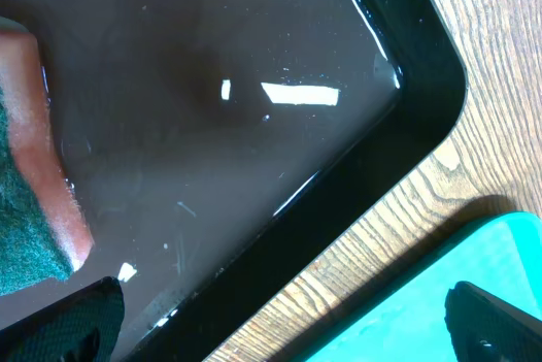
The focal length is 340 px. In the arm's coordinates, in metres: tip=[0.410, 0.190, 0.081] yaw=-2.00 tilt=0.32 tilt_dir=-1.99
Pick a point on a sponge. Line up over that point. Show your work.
Sponge: pixel (24, 242)
Going straight down, the gripper lands at: (230, 174)
Gap right in the image ≈ -0.083 m
Gap up in the image ≈ -0.005 m
Image right, in the arm's axes = (cos(yaw), sin(yaw)) = (cos(-2.00), sin(-2.00)) = (-0.416, -0.909)
Image up, in the arm's axes = (-sin(yaw), cos(yaw)) = (0.909, -0.416)
Move = gap right × image right + gap up × image up = -0.083 × (-0.416, -0.909) + (-0.005) × (0.909, -0.416) = (0.030, 0.078) m
Goal = tip + move = (0.410, 0.190) + (0.030, 0.078) = (0.440, 0.268) m
Length of the move = √(0.030² + 0.078²) = 0.084 m
Lined up before the move (within 0.02 m)? 0.084 ≥ 0.02, so no
